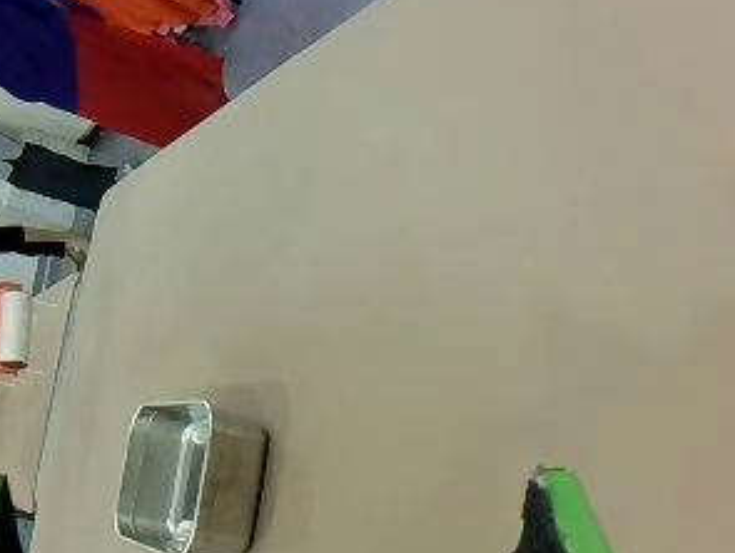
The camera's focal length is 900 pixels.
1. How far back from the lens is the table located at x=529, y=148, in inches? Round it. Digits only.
21
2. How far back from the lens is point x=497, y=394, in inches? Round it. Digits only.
20
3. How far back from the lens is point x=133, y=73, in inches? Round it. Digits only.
98
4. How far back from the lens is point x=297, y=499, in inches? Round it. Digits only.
25
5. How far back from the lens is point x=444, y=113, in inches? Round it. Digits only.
24
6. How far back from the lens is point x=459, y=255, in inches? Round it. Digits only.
22
